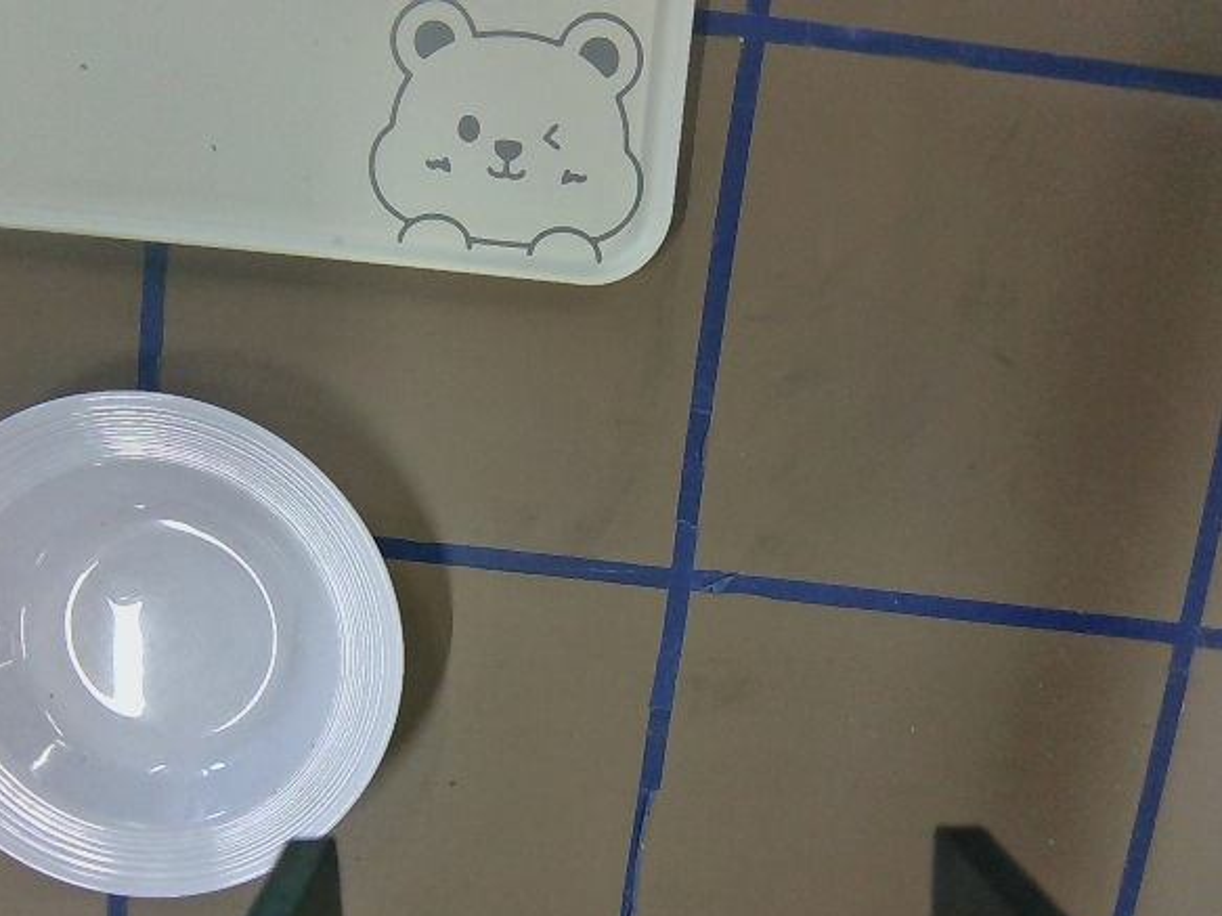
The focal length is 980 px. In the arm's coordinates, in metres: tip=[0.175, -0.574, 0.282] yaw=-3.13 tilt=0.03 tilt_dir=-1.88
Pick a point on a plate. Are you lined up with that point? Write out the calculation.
Plate: at (145, 650)
Where the gripper would land: (580, 577)
Offset right in the picture ≈ -0.197 m
Offset up in the picture ≈ -0.028 m
Picture right, in the arm's axes = (cos(yaw), sin(yaw)) = (cos(-3.13), sin(-3.13)) = (-1.000, -0.012)
Picture up, in the arm's axes = (-sin(yaw), cos(yaw)) = (0.012, -1.000)
Move = offset right × picture right + offset up × picture up = -0.197 × (-1.000, -0.012) + (-0.028) × (0.012, -1.000) = (0.197, 0.030) m
Goal = tip + move = (0.175, -0.574) + (0.197, 0.030) = (0.372, -0.544) m
Distance to move = √(0.197² + 0.030²) = 0.199 m
Lined up (within 0.02 m)? 0.199 ≥ 0.02, so no
